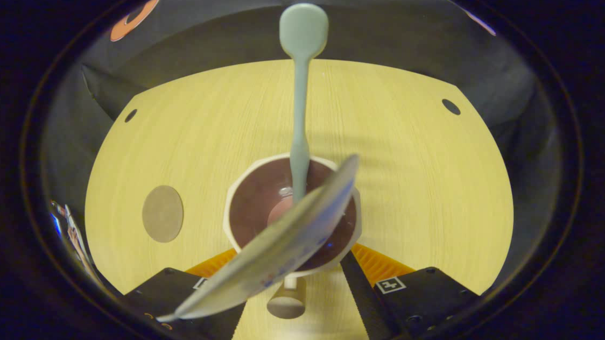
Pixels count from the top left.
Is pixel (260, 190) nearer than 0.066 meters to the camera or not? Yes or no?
No.
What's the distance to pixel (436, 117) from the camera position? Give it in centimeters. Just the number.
25.3
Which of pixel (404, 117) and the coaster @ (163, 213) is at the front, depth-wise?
coaster @ (163, 213)
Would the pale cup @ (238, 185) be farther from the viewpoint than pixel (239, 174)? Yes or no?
No.
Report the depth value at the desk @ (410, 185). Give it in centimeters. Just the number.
20.1
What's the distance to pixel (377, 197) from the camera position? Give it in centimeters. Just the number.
19.7
